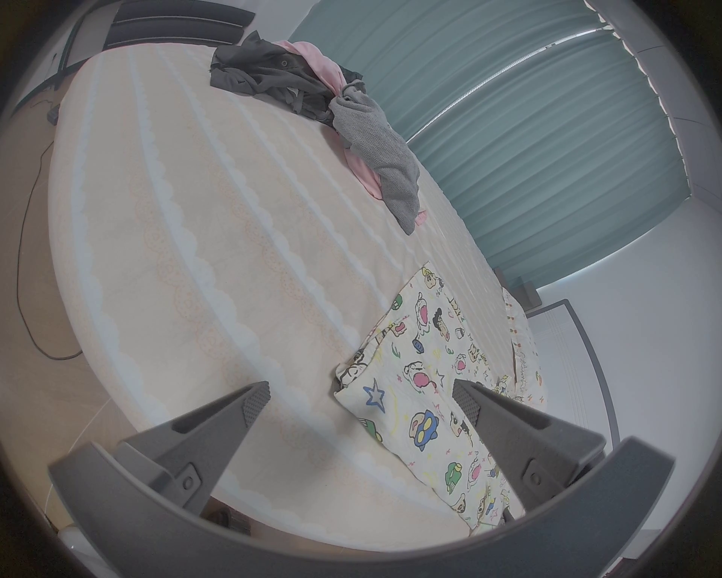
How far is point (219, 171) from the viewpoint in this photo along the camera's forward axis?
0.152m

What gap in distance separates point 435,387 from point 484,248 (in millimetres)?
1623

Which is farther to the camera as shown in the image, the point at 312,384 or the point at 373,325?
the point at 373,325

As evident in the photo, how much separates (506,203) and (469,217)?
1.034 feet

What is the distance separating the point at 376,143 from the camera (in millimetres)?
292

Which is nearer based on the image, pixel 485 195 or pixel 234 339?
pixel 234 339

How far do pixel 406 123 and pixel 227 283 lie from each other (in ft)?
5.417

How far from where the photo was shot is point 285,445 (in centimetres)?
10.7

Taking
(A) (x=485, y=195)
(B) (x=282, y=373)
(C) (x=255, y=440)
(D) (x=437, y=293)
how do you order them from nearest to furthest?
1. (C) (x=255, y=440)
2. (B) (x=282, y=373)
3. (D) (x=437, y=293)
4. (A) (x=485, y=195)

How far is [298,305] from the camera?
162 mm

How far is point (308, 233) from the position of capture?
0.204 metres

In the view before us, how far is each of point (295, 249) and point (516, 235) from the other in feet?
5.758

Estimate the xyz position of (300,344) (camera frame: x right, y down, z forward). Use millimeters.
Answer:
(-47, 44, 149)

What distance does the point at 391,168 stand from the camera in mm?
323

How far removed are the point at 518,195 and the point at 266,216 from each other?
169.4 cm

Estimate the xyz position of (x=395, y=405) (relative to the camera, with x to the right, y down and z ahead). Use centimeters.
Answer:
(3.1, 10.0, 15.2)

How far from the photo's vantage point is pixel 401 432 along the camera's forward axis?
146 mm

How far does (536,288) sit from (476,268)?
126.1 centimetres

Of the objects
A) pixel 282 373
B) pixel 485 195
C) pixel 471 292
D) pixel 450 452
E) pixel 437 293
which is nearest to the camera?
pixel 282 373

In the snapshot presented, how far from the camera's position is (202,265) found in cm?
11.8

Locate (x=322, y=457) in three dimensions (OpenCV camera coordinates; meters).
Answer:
(-0.028, 0.127, 0.118)

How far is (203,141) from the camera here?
5.79 inches

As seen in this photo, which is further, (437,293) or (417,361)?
(437,293)
